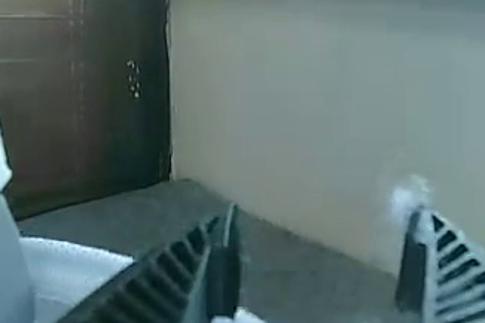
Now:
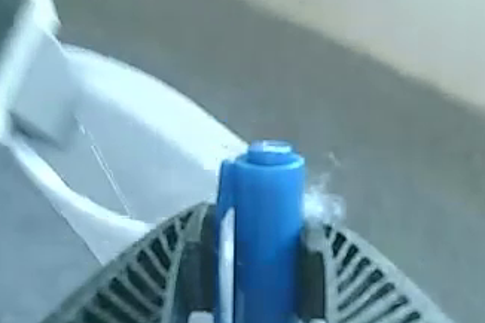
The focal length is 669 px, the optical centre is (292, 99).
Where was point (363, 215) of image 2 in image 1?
out of view
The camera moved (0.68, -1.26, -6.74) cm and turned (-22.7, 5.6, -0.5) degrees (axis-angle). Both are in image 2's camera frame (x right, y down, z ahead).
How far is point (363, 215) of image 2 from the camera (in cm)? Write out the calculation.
In image 1: out of view, so can't triangulate
Estimated depth ~ 47.5 cm
